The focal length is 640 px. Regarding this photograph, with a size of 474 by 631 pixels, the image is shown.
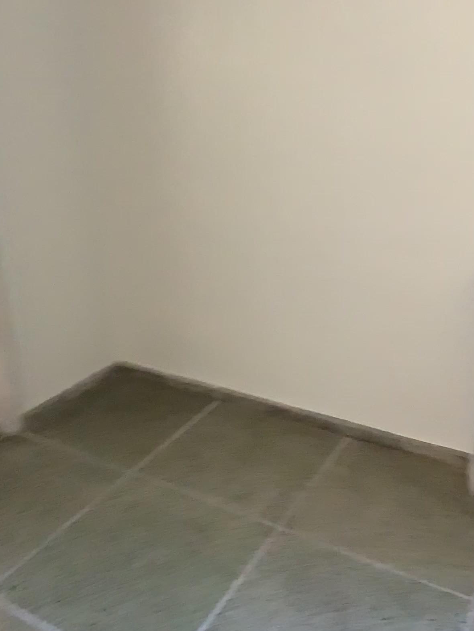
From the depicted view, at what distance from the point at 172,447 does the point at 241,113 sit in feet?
4.70

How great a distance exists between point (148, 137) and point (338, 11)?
999mm

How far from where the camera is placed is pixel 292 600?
197cm

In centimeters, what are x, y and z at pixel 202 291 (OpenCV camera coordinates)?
(-16, -11, 298)

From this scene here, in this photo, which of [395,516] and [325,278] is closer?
[395,516]

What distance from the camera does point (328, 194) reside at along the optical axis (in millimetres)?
2522

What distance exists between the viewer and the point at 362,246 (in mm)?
2522

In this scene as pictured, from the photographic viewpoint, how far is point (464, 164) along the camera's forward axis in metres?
2.22

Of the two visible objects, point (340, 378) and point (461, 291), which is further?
point (340, 378)

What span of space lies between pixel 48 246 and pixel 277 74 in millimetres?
1301

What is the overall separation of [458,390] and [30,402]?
1.91m

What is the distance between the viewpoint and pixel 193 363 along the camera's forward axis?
315 centimetres

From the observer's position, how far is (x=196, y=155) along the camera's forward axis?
2.76 m

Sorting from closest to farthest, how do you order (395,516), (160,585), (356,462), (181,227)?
(160,585), (395,516), (356,462), (181,227)

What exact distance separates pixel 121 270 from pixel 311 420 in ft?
3.90

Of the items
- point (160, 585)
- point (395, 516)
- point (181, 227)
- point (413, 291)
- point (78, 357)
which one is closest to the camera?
point (160, 585)

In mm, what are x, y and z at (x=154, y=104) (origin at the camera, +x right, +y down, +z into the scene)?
(-359, -918, 2774)

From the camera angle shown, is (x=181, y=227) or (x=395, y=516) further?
(x=181, y=227)

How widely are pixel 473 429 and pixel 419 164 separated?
107cm

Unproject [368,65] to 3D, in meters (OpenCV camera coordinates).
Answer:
(0.47, -0.90, 2.28)

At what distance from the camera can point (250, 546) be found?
220 cm

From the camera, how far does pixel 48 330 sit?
10.0 ft

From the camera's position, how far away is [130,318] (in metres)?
3.28
